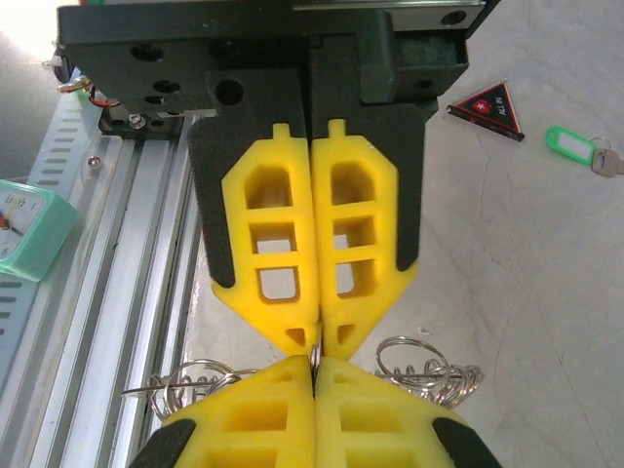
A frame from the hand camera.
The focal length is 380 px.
Operator: Is the light green key at (570, 146) or the teal clock at (24, 229) the nearer one?
Robot: Going with the teal clock.
Operator: Is the point at (338, 326) less than 0.065 meters out from the lens? Write 1 for yes and 0 for no.
Robot: 0
Operator: Based on this photo, what's the distance between the teal clock at (24, 229) and the light green key at (570, 146), in m? Roughly is fine.
Robot: They're about 0.43 meters apart.
Operator: Determine whether the point at (341, 333) or the point at (602, 365) is closer to the camera.
Robot: The point at (341, 333) is nearer.
Operator: Straight-line distance, the point at (326, 428) to the point at (338, 326), in m? Roughly is fine.
Robot: That's roughly 0.04 meters.
Operator: I'd like the distance from the camera to the point at (471, 281). [m] Roughly is fine.
Robot: Around 0.28 meters.
Operator: How far into the scene is the point at (384, 64), counting from the camera, in m? Roughly is fine.
Robot: 0.08 meters or so.
